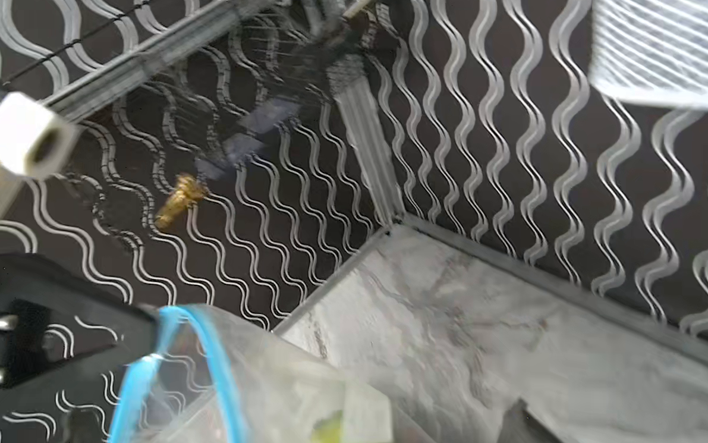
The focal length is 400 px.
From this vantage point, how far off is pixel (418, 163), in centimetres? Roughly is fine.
64 centimetres
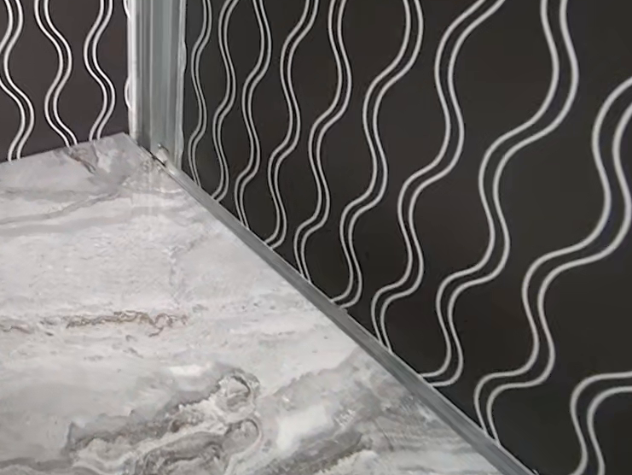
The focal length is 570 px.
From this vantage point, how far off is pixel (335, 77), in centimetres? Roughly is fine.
39 centimetres
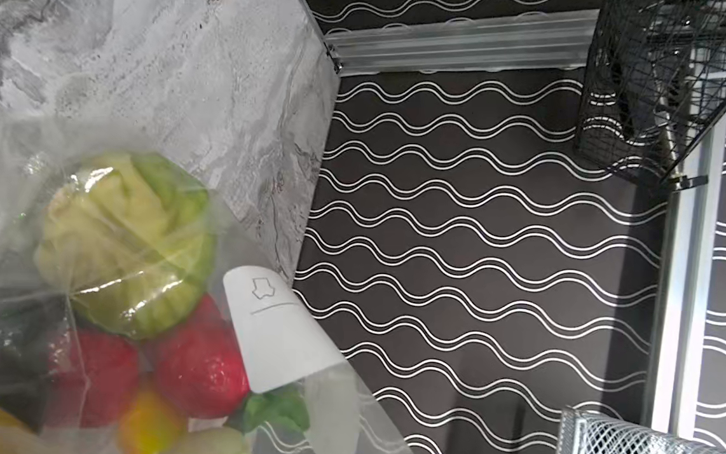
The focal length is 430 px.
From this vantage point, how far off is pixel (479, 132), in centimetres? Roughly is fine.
57 centimetres
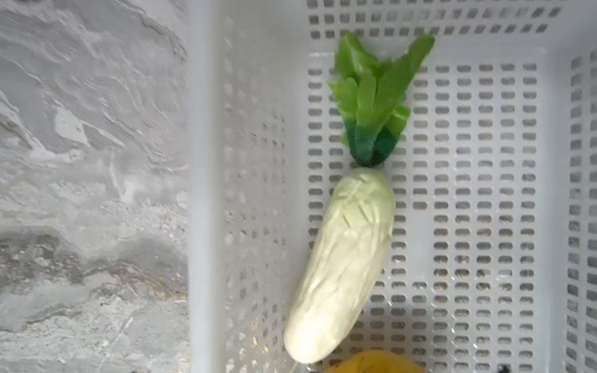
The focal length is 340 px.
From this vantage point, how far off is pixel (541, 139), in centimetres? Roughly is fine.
24 centimetres
